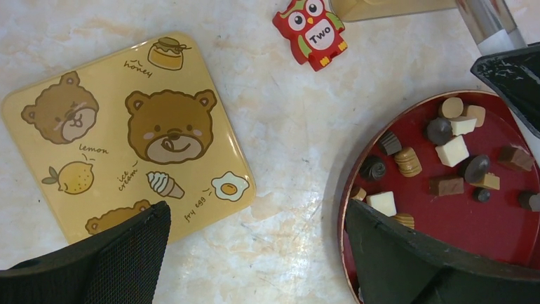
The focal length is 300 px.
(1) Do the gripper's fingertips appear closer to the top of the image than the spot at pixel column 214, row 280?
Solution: Yep.
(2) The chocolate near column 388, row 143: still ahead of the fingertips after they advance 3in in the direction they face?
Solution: Yep.
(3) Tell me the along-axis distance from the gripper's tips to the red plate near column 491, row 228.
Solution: About 4.2in along the axis.
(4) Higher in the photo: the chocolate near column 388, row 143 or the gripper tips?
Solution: The chocolate near column 388, row 143 is higher in the photo.
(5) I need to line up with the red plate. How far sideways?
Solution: Close to 11.6in to the right.
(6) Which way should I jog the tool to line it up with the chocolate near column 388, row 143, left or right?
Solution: I'm going with right.
